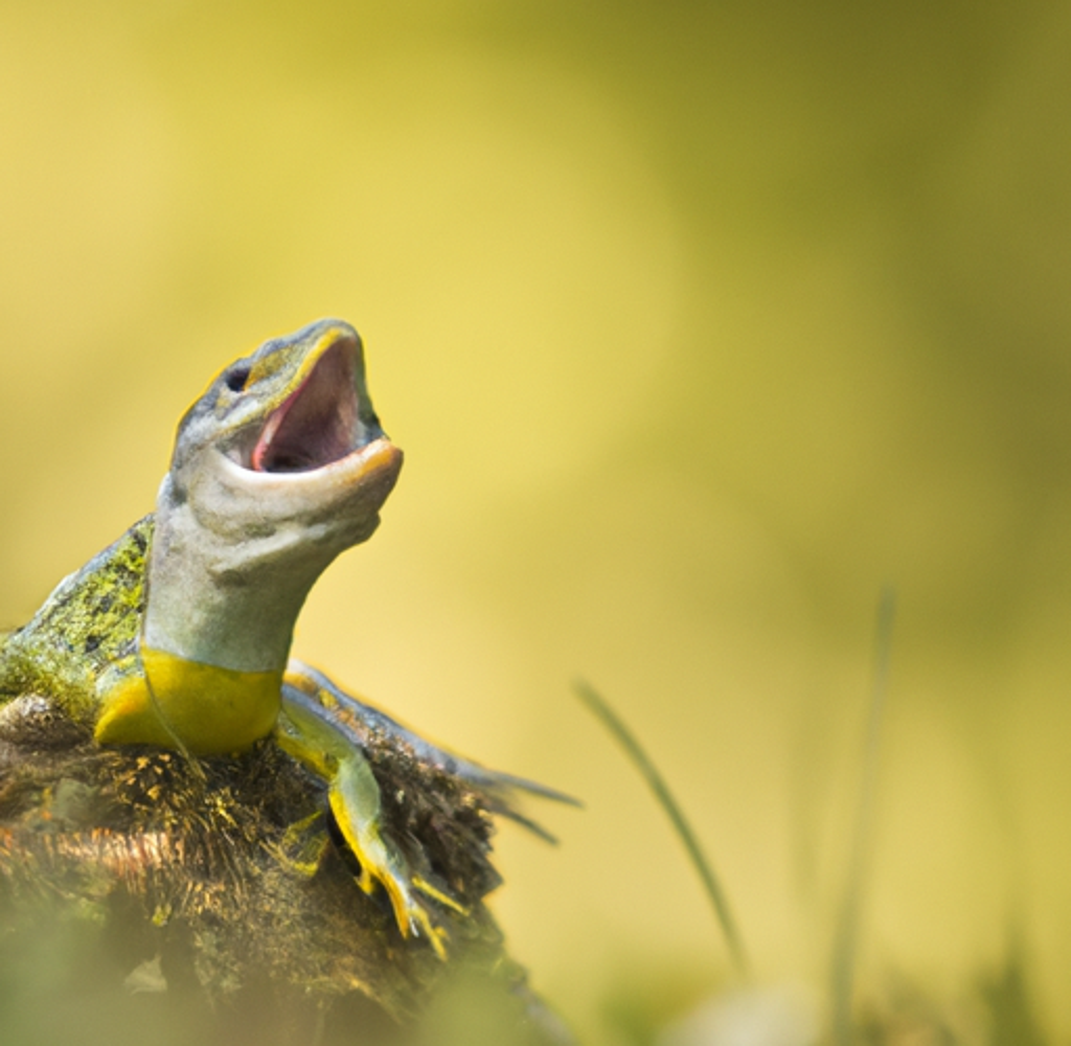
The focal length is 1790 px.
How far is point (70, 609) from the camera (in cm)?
23.7
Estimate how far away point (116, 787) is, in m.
0.213
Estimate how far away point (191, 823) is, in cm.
21.2
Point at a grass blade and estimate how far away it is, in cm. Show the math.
Location: (672, 816)
Opposite edges: (582, 680), (747, 973)
Size in the image = sqrt((747 - 582)^2 + (973 - 680)^2) = 336 px
True size: about 3.5 cm
Distance from the camera = focal length * true size / size in the image = 1790 * 3.5 / 336 = 18.6 cm
